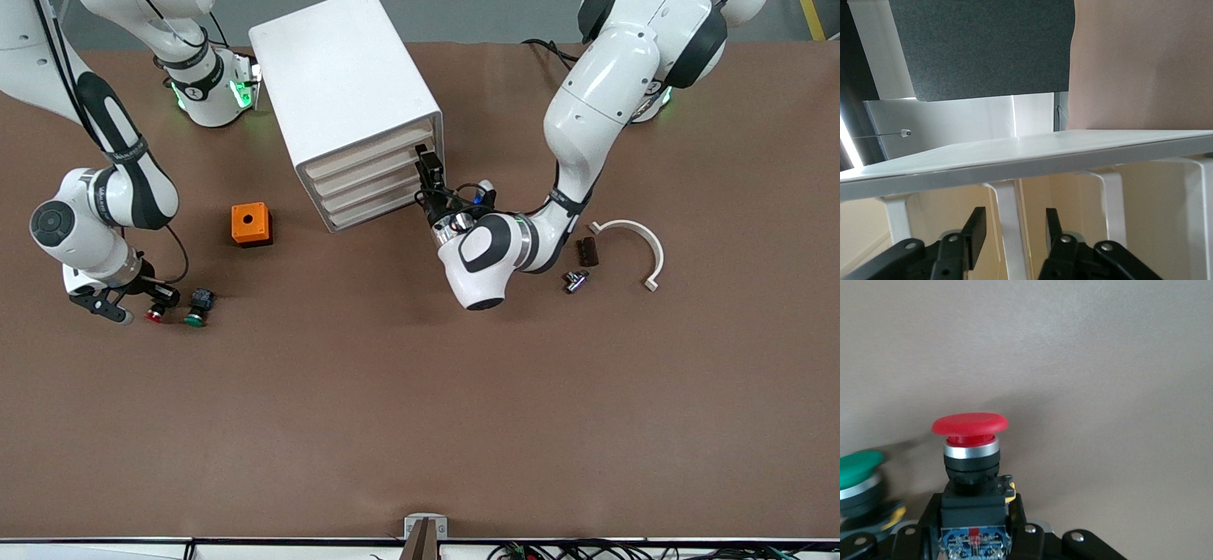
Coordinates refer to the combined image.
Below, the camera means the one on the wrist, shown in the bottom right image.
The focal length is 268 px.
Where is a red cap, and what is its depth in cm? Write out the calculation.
Pixel: (970, 426)
Edges: (933, 432), (1005, 428)
Apparent span = √((1005 - 933)² + (432 - 428)²) = 72 px
Physical span ≈ 3.6 cm
Depth = focal length · physical span / apparent span = 268 · 3.6 / 72 = 13.4 cm
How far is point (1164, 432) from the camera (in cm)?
17.1
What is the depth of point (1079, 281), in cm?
15.9
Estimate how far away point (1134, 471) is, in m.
0.174
